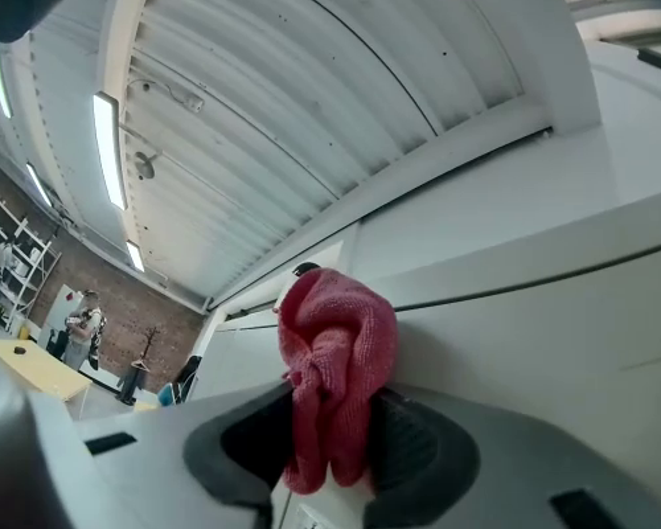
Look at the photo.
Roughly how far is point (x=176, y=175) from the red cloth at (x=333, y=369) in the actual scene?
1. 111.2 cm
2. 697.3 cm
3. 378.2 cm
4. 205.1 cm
4
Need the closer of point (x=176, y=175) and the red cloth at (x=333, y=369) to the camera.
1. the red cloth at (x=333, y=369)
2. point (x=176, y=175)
1
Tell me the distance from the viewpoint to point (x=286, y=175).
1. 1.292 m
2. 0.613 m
1
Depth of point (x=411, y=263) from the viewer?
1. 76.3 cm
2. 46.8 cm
1
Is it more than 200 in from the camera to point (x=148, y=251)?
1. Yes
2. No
2
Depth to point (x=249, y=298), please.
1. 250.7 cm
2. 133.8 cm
1
